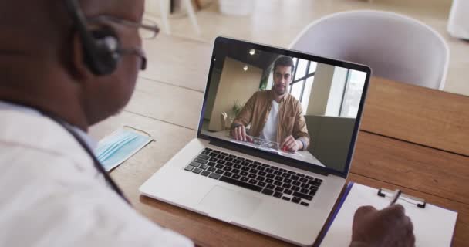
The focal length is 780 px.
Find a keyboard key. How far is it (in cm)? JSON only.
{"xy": [241, 184], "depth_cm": 151.3}
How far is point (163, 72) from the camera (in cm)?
197.8
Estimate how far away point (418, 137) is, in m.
1.709
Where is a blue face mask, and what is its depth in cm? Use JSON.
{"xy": [119, 147], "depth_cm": 162.0}
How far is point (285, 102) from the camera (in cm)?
158.1
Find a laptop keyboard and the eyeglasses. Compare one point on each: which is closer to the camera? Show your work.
Laptop keyboard: pixel (255, 176), depth ≈ 154.2 cm
Eyeglasses: pixel (142, 27), depth ≈ 119.6 cm
Depths: 119.6 < 154.2
Closer to the camera: eyeglasses
